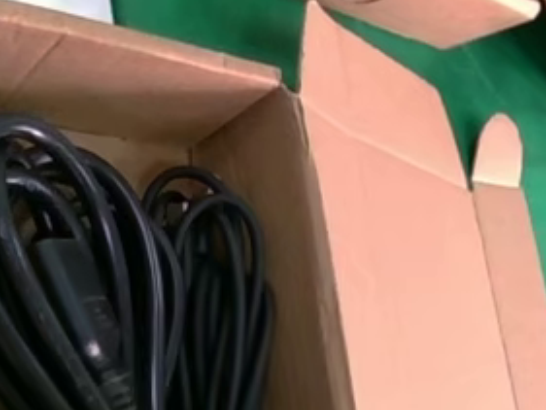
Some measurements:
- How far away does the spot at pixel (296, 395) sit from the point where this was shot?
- I'd say 228 millimeters.
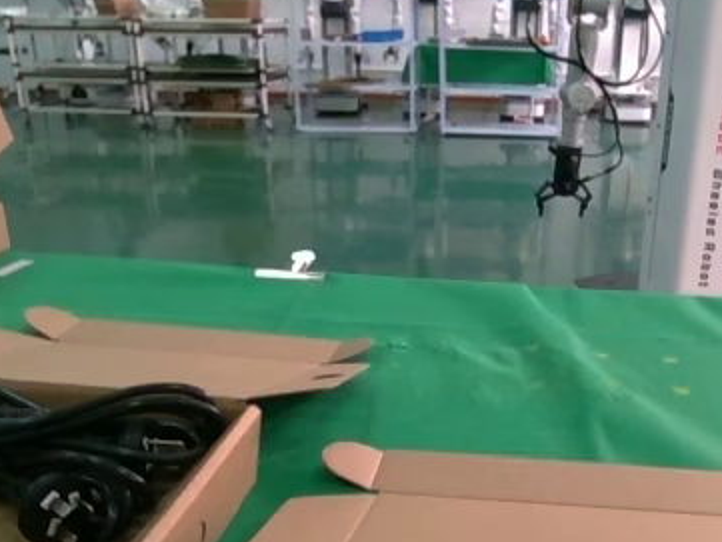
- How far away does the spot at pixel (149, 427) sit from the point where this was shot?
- I'd say 455 millimeters.
